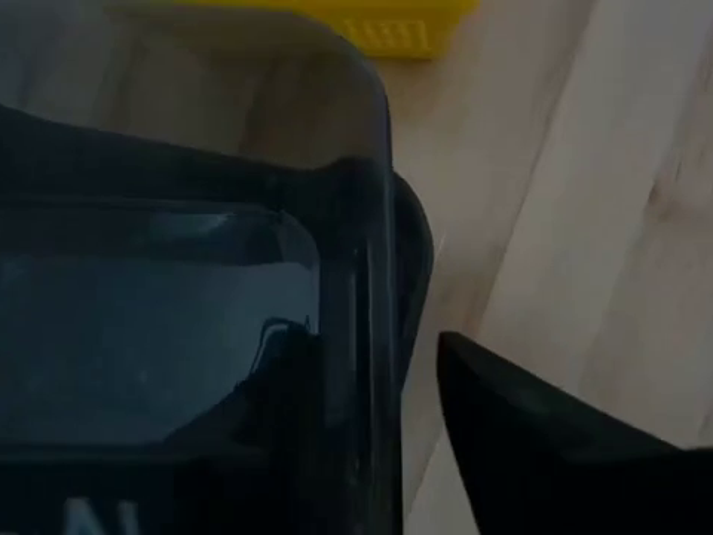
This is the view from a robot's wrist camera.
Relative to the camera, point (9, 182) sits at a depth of 21.1 centimeters.
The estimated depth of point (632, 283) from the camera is 20.2 centimeters.
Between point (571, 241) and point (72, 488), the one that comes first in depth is point (72, 488).
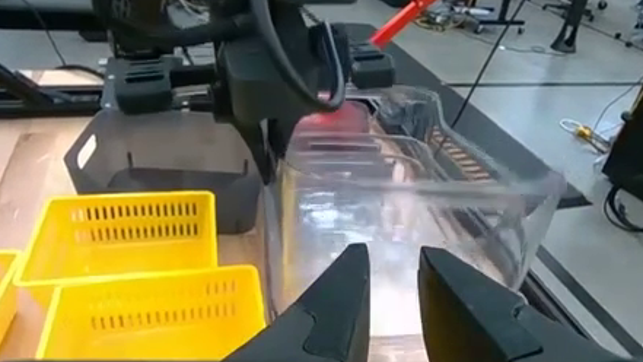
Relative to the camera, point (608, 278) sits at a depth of 174.1 centimeters.
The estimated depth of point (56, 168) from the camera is 59.9 centimeters.
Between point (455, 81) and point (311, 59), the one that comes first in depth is point (311, 59).
